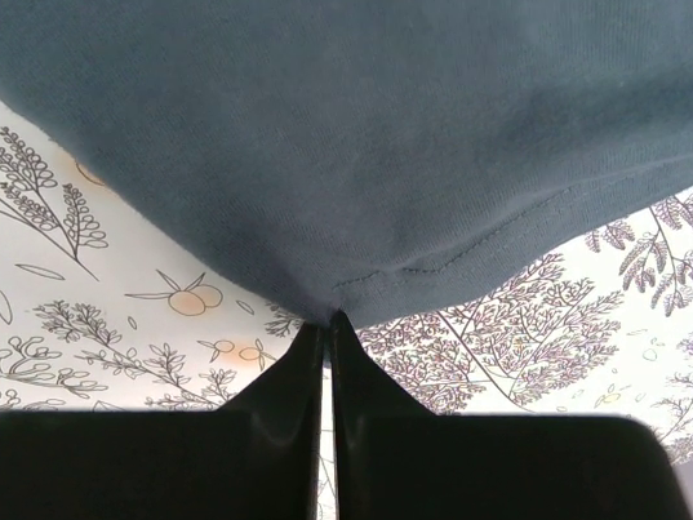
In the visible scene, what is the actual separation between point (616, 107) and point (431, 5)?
0.048m

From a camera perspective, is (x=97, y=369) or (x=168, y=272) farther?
(x=97, y=369)

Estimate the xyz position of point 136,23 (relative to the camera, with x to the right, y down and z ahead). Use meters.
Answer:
(-0.037, -0.041, 0.087)

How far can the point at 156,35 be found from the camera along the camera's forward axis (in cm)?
8.9

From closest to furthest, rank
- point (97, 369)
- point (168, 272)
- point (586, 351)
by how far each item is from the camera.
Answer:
point (168, 272) → point (97, 369) → point (586, 351)

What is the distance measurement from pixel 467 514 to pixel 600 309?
158 mm

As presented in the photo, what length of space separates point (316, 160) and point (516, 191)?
0.047 metres

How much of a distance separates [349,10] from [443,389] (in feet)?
0.472

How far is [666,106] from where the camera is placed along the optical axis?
0.110 m

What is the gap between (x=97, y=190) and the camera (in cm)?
10.9

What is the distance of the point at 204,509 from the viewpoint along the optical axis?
3.0 centimetres

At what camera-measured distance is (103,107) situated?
9.6 centimetres

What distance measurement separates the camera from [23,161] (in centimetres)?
10.1

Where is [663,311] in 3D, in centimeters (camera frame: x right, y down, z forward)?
(10.9, 1.8, 17.5)

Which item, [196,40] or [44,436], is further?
[196,40]

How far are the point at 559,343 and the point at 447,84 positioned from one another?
11.6 cm

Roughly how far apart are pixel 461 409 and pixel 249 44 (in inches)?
6.53

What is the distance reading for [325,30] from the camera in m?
0.092

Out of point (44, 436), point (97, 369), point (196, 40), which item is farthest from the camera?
point (97, 369)

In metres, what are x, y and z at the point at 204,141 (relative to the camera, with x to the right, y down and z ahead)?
(-0.030, -0.025, 0.104)

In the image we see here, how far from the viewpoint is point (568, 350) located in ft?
0.607

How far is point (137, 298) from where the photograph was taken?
135mm

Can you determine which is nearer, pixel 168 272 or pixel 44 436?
pixel 44 436
